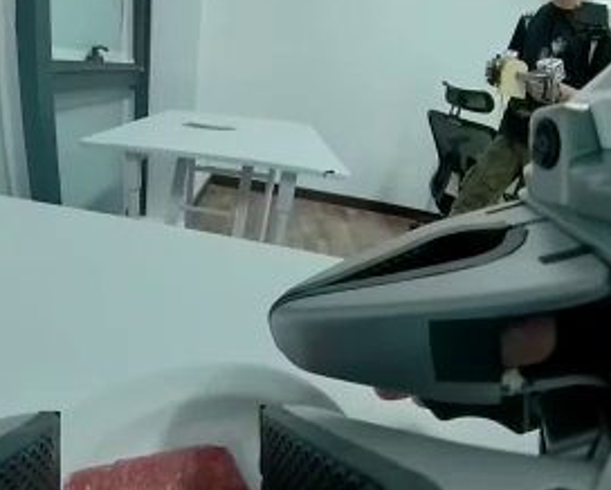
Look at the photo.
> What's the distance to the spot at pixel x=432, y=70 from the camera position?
249.3 centimeters.
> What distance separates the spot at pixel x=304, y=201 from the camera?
289.2 centimeters.
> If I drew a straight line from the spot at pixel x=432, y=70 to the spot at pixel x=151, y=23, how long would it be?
199.7 centimeters.
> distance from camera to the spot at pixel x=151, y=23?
136.6 centimeters.
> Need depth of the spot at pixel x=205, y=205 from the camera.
236.4 centimeters.
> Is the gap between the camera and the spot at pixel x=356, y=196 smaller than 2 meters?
Nope.
